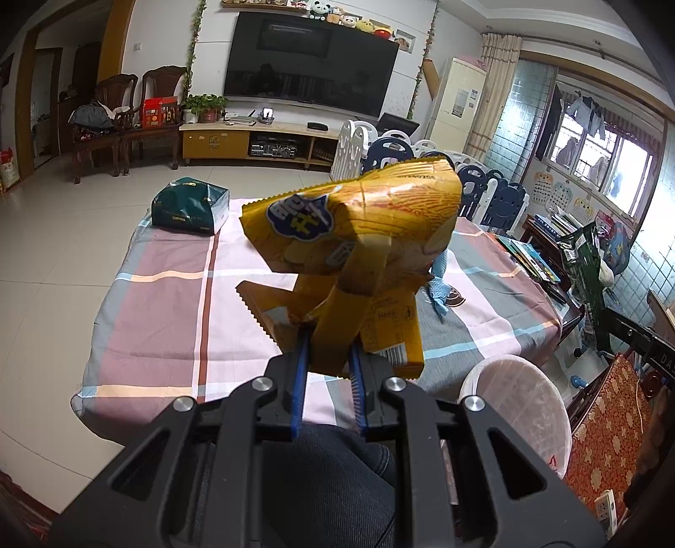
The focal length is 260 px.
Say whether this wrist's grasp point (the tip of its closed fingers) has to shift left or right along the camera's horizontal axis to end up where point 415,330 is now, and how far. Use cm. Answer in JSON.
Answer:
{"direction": "right", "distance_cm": 5.2}

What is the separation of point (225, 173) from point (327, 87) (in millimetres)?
1361

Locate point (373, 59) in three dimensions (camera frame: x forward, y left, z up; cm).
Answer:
(200.4, -49.0, 220.3)

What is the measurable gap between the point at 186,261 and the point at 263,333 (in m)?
0.202

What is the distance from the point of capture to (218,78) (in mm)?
1859

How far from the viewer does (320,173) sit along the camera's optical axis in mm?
2389

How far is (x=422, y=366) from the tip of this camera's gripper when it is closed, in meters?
0.063

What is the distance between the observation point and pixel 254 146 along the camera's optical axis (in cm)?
208.5

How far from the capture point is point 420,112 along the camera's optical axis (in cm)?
256.3

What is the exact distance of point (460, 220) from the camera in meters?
0.849

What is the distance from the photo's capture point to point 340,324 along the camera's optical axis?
0.332ft

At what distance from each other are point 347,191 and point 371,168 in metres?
1.655

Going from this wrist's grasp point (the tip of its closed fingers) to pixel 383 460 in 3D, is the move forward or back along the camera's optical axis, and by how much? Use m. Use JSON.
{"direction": "forward", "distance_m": 0.095}

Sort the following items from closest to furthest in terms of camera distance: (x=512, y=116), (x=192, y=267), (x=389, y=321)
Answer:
1. (x=389, y=321)
2. (x=192, y=267)
3. (x=512, y=116)

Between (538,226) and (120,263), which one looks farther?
(120,263)

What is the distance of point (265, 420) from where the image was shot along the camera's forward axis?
65 millimetres

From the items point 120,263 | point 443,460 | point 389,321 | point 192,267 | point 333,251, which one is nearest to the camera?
point 443,460

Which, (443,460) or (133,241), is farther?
(133,241)

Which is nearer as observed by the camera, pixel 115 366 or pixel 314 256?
pixel 314 256

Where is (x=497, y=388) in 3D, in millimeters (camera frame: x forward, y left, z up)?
(373, -321, -221)

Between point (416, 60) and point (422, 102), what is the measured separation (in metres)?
0.549

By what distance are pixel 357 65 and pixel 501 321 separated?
2730mm

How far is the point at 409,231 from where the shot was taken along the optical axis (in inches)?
3.61

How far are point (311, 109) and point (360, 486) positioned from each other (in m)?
2.821

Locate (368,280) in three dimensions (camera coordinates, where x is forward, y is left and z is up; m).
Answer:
(0.092, -0.015, -0.003)

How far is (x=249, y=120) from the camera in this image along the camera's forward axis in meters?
2.069

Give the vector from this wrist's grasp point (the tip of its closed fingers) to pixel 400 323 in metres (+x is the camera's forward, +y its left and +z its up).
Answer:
(0.010, -0.042, 0.005)
